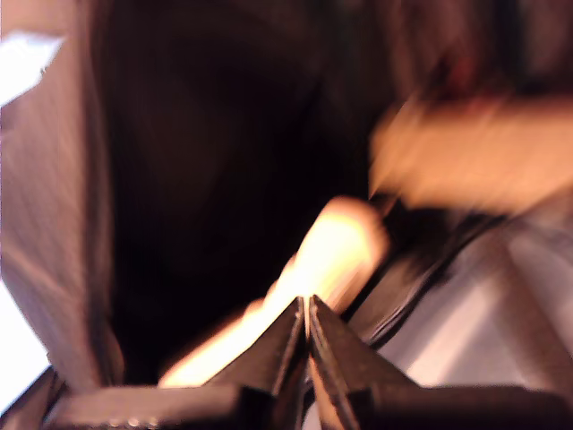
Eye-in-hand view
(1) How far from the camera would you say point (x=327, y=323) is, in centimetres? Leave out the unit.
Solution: 10.9
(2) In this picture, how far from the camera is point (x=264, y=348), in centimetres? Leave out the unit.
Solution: 9.6
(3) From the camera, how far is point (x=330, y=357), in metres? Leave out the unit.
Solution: 0.091
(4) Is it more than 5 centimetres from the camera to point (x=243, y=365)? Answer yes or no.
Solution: yes
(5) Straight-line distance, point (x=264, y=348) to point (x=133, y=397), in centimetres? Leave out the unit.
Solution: 4.2
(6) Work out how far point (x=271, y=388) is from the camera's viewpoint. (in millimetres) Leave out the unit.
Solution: 79
